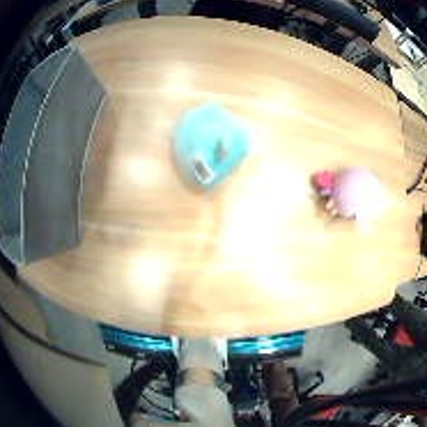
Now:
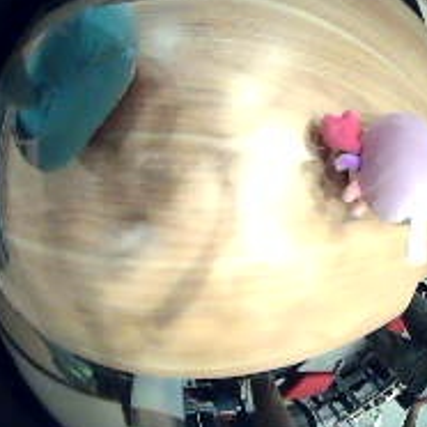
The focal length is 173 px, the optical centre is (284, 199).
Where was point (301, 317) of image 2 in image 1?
[314, 282]
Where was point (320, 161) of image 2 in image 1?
[317, 193]
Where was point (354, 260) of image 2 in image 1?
[341, 246]
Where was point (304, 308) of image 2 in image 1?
[314, 274]
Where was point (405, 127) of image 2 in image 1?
[350, 175]
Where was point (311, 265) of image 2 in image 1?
[316, 245]
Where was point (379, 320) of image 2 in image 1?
[374, 301]
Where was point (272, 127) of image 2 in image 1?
[295, 179]
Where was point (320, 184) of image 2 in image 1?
[317, 204]
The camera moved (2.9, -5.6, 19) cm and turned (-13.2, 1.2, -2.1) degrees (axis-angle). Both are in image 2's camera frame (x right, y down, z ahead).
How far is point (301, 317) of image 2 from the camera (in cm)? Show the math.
Same point in image 1: (314, 282)
Lens distortion: too large to triangulate
Estimated depth ≈ 19.5 cm
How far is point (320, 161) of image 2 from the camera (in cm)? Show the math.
Same point in image 1: (317, 193)
Lens distortion: small
Without the rotation = (317, 193) rotated by (13.2, -1.2, 2.1) degrees = (315, 153)
Shift in y = 153 − 161 = -8 px, too small to triangulate
Estimated depth ≈ 16.3 cm
